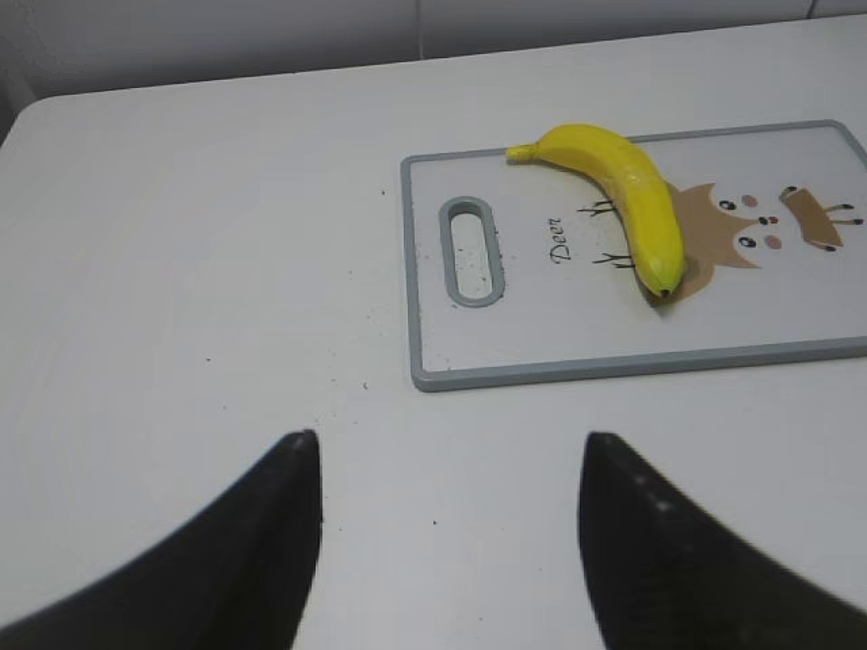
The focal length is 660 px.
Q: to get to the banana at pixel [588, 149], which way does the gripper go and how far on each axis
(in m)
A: 0.107 meters to the right, 0.008 meters up, 0.402 meters forward
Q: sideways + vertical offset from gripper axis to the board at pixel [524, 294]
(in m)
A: 0.054 meters to the right, 0.075 meters down
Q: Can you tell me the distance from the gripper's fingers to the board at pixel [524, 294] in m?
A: 0.330 meters
